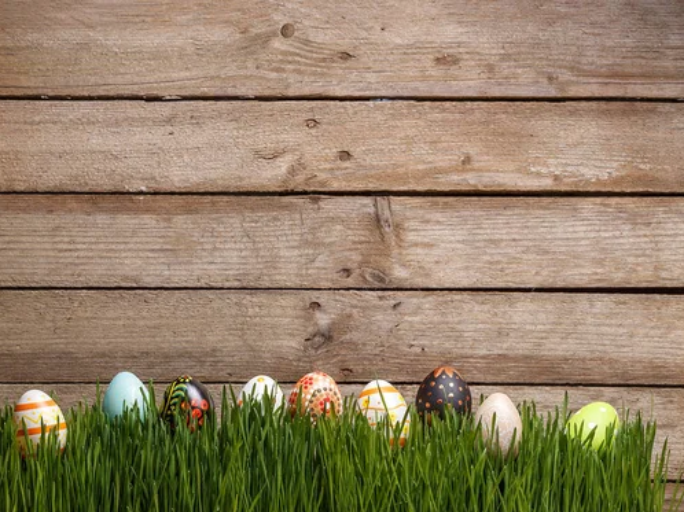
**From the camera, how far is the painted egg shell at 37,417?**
1095 mm

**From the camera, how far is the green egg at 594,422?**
1146 mm

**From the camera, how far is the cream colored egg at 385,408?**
1125 mm

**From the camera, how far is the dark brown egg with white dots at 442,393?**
1162 mm

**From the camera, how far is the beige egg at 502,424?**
1105 mm

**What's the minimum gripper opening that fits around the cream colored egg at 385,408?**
37 mm

